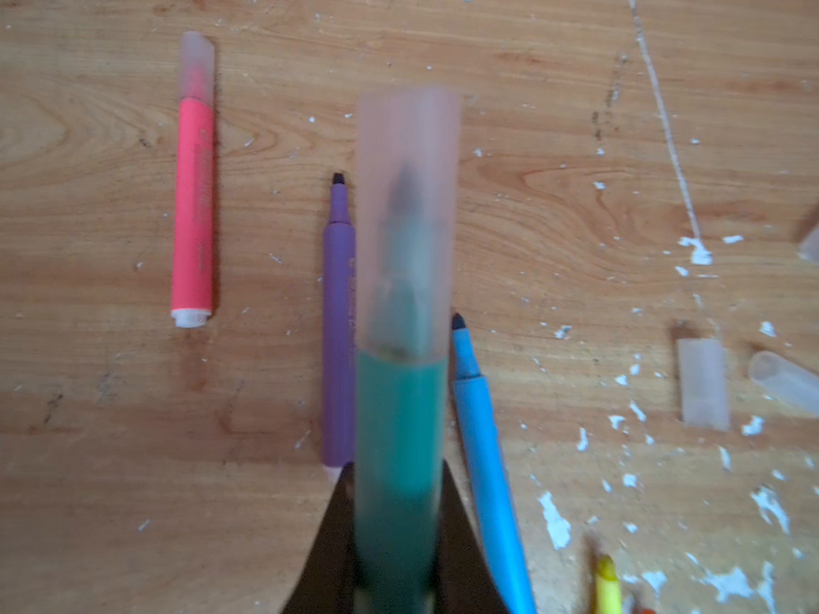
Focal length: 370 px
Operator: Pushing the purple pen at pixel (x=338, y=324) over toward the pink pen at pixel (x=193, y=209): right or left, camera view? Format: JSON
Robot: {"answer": "left"}
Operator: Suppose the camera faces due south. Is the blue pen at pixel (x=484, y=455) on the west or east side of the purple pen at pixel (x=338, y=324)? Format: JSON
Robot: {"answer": "west"}
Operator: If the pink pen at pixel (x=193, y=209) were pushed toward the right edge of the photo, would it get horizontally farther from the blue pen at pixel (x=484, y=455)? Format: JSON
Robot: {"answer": "no"}
